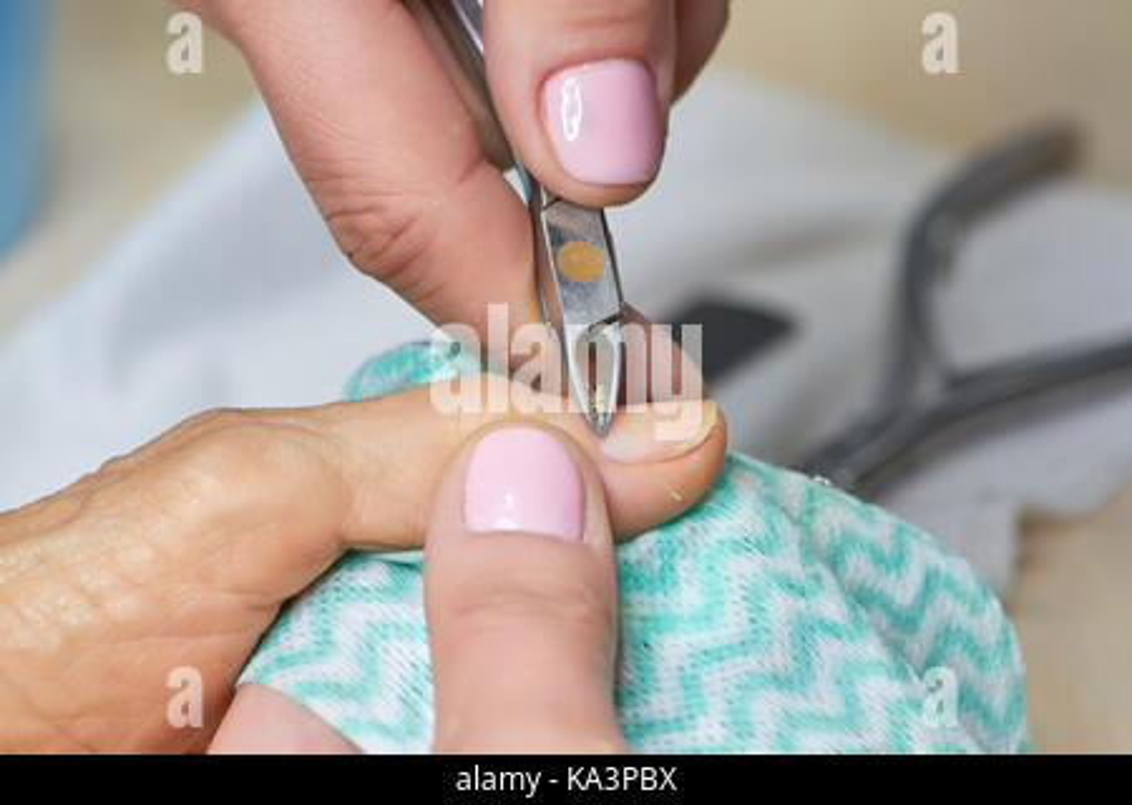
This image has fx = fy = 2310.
**What is the distance between the camera and the zigzag pattern cloth located at <703, 625>?
(1) 110 mm
(2) 276 mm
(3) 174 mm**
2

